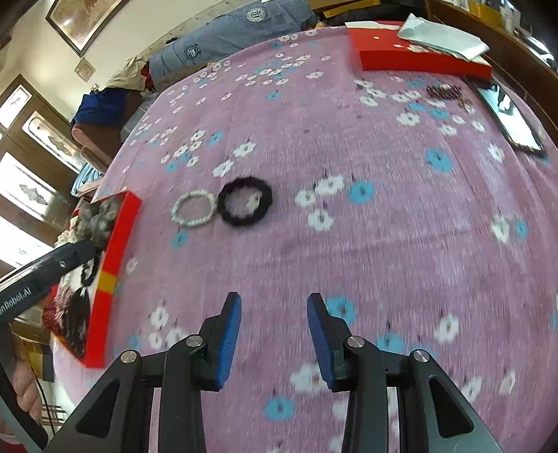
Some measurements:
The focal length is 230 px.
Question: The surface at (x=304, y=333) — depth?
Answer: Estimated at 14.3 centimetres.

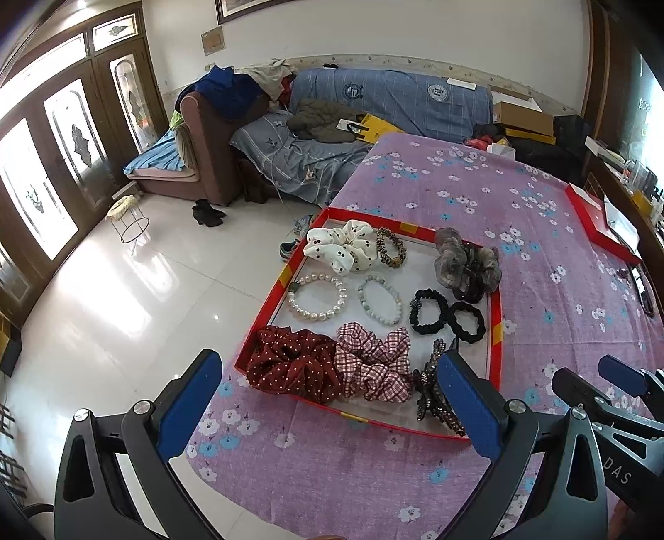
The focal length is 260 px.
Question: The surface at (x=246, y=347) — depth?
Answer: Estimated at 24.1 centimetres.

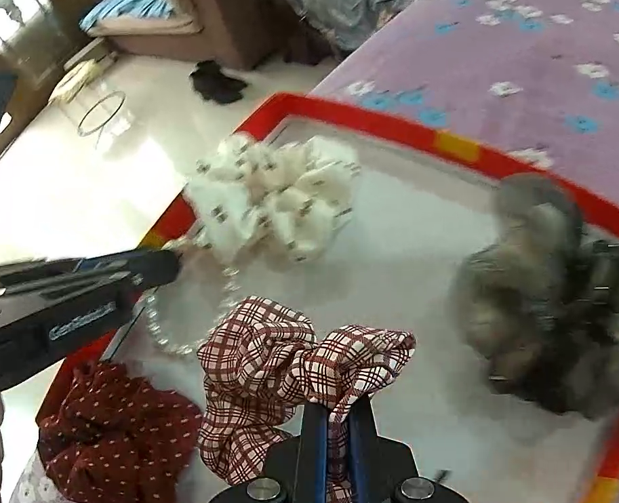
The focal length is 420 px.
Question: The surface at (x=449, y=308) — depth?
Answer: Estimated at 19.2 centimetres.

